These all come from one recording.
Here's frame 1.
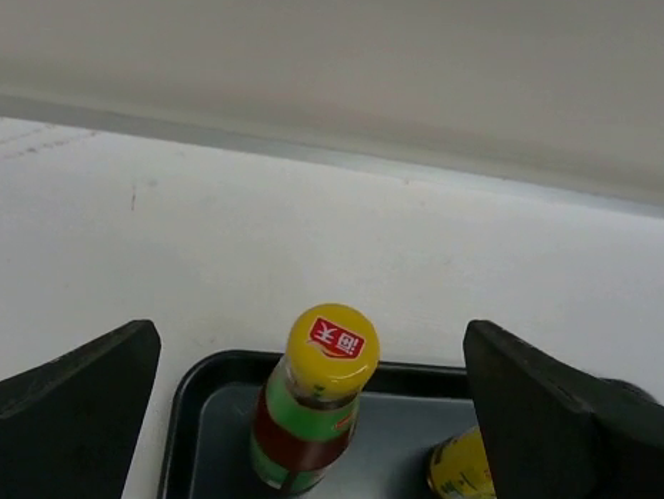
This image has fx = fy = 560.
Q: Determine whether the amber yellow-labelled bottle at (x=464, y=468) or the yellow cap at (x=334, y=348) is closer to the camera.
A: the yellow cap
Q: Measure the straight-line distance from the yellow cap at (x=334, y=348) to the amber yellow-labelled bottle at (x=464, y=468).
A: 155 mm
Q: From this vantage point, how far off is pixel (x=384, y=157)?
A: 517 mm
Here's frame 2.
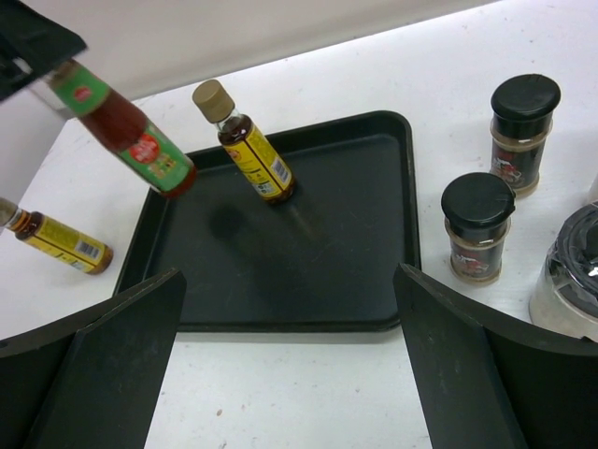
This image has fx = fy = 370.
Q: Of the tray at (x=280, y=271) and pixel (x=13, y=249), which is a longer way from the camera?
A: pixel (x=13, y=249)
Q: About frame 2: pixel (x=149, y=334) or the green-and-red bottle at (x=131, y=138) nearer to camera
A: pixel (x=149, y=334)
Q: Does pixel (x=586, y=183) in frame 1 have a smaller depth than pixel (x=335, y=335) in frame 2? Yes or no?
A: no
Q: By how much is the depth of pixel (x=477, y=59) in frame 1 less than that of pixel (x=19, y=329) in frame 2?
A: 72 mm
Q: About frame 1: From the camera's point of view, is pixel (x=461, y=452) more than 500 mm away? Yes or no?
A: no
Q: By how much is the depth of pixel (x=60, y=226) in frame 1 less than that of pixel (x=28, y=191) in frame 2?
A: 258 mm
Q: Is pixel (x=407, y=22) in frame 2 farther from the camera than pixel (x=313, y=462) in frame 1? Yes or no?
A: yes
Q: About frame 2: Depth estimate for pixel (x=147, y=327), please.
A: 114 mm
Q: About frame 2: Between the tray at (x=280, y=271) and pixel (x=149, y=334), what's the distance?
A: 263 mm
